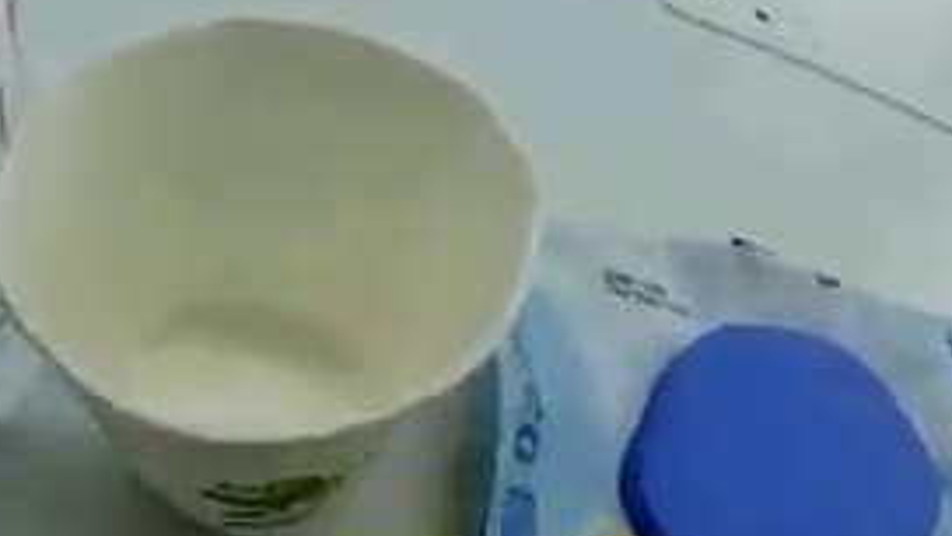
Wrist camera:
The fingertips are 3.5 cm off the tabletop.
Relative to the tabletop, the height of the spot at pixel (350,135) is 7.0 cm.
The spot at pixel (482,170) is 7.9 cm above the tabletop.
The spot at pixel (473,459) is 0.0 cm above the tabletop.
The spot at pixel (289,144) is 6.4 cm above the tabletop.
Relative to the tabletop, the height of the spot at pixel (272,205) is 4.9 cm.
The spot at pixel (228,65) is 7.6 cm above the tabletop.
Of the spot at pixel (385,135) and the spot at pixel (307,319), the spot at pixel (307,319) is lower.
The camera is 15.5 cm above the tabletop.
